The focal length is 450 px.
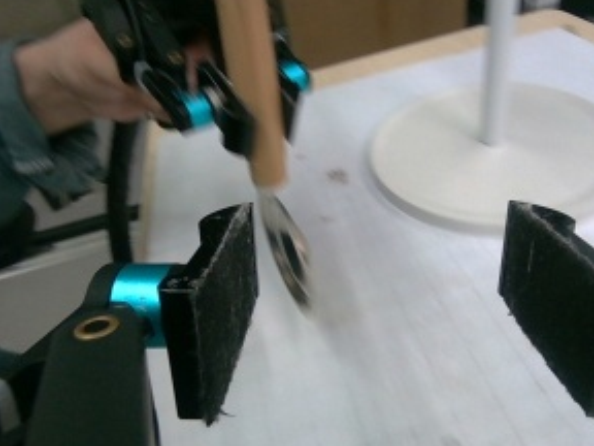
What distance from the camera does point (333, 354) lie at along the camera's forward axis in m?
0.268

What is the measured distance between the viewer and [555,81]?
439 mm

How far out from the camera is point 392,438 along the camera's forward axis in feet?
0.734

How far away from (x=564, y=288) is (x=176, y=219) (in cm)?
36.2

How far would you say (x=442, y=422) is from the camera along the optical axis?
8.81 inches

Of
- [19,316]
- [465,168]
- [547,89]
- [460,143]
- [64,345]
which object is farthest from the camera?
[19,316]

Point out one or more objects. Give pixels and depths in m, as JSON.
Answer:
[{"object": "wooden handle", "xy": [248, 62], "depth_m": 0.176}]

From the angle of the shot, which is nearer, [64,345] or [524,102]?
[64,345]

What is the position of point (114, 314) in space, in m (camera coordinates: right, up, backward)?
(-0.026, -0.013, -0.067)

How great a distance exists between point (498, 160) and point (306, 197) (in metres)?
0.161

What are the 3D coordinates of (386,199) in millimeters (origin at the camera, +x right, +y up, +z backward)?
(73, 19, -360)

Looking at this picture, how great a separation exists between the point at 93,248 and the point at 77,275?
114 mm

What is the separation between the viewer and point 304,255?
0.782ft

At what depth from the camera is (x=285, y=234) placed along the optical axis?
235mm

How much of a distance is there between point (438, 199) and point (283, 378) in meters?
0.172

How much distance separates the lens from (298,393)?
0.255m

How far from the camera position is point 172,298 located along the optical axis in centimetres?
7.0

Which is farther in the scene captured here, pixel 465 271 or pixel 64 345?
pixel 465 271
